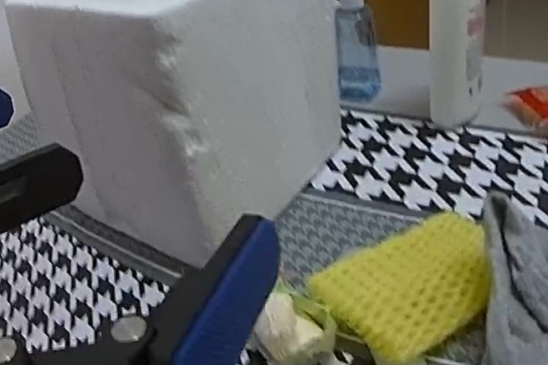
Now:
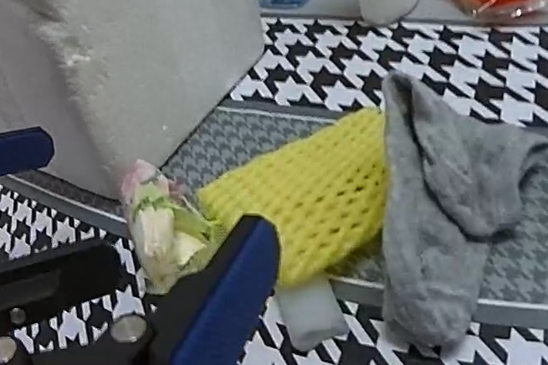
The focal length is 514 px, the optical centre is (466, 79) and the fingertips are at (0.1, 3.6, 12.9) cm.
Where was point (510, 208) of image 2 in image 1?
out of view
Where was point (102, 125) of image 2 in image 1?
[210, 208]
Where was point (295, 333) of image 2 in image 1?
out of view
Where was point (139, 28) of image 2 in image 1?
[248, 123]
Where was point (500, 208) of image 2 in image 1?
out of view
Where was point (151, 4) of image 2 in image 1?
[259, 102]
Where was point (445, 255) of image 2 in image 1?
[526, 343]
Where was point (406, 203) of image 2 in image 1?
[504, 303]
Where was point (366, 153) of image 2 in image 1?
[455, 254]
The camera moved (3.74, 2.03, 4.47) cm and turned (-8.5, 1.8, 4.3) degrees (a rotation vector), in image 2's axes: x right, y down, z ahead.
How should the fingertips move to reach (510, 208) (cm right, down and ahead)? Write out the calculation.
Match in image 1: out of view, so can't triangulate
Depth ≈ 21.3 cm
Right of the camera ≈ 1.9 cm
Down from the camera ≈ 5.5 cm
From the fingertips = (right, down, depth) − fingertips = (1.9, 5.5, 21.3) − (0.1, 3.6, 12.9) = (1.8, 1.9, 8.4) cm
If I closed now, would that point be between the fingertips? no
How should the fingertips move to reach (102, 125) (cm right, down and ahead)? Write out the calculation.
Match in image 1: (210, 208)
Lens distortion: too large to triangulate
Depth ≈ 20.4 cm
Right of the camera ≈ -17.8 cm
Down from the camera ≈ 2.3 cm
From the fingertips = (right, down, depth) − fingertips = (-17.8, 2.3, 20.4) − (0.1, 3.6, 12.9) = (-17.9, -1.3, 7.5) cm
If I closed now, would that point be between the fingertips? no
